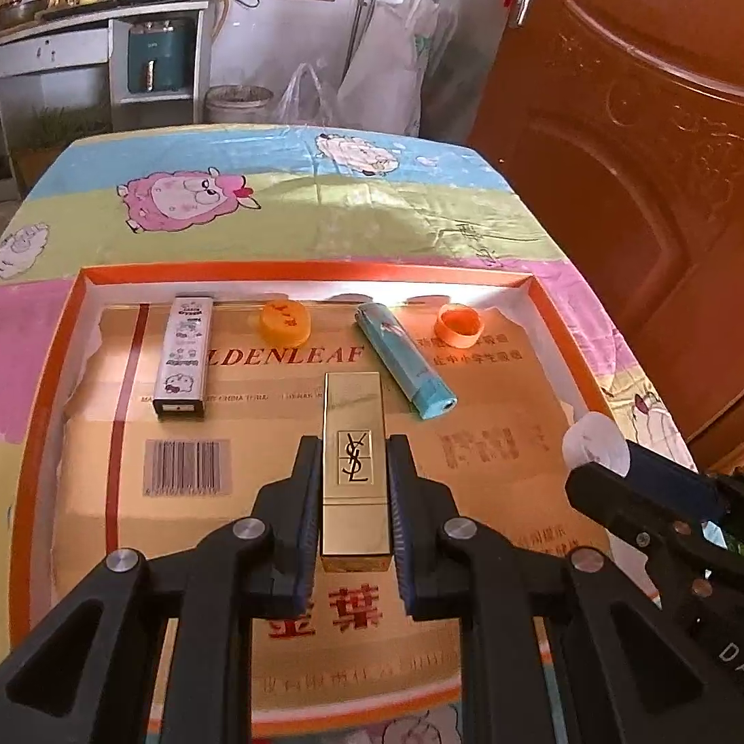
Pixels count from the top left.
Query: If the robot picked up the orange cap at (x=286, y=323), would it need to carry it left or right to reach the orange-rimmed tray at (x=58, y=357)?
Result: left
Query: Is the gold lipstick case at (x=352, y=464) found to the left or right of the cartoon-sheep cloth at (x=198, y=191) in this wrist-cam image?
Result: right
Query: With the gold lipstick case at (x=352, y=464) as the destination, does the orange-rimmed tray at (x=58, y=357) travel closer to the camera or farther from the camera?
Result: closer
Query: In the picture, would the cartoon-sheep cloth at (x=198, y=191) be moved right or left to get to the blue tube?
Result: right
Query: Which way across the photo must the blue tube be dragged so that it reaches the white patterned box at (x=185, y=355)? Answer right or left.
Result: left
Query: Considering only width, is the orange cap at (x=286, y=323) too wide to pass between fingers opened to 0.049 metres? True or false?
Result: False
